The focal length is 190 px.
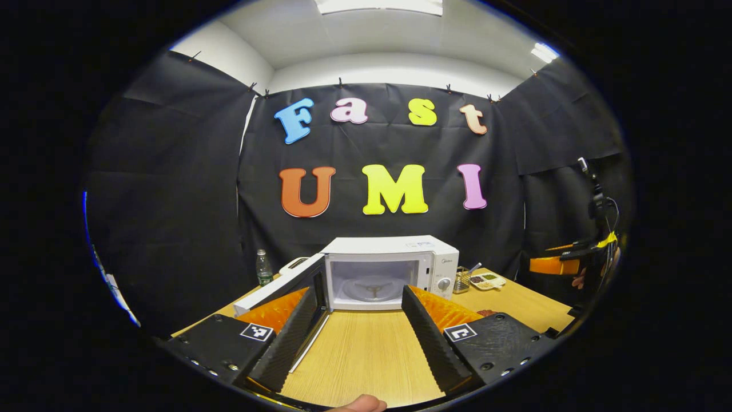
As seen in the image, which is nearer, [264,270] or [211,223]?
[264,270]

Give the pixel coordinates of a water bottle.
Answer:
[262,273]

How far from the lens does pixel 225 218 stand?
737mm

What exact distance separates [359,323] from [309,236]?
0.582m

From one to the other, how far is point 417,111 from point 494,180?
2.164 feet

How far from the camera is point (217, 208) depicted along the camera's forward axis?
694 millimetres

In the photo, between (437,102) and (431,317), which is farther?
(437,102)

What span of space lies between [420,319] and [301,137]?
1.068 m

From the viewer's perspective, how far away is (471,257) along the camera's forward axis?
86.5 centimetres

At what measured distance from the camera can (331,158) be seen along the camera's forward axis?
0.927 meters

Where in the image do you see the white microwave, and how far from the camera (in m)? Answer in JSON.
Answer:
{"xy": [395, 252], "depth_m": 0.477}

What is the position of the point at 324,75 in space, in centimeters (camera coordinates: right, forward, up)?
(-27.9, 96.8, 109.2)

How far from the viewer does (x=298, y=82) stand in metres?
0.957

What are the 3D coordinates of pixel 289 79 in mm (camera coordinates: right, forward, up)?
(-555, 956, 1096)

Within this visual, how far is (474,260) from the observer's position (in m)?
0.862

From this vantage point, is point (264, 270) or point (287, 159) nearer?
point (264, 270)

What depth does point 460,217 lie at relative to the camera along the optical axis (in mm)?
867

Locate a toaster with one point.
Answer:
[295, 264]

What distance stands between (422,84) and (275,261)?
5.263ft

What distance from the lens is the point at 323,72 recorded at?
3.184ft
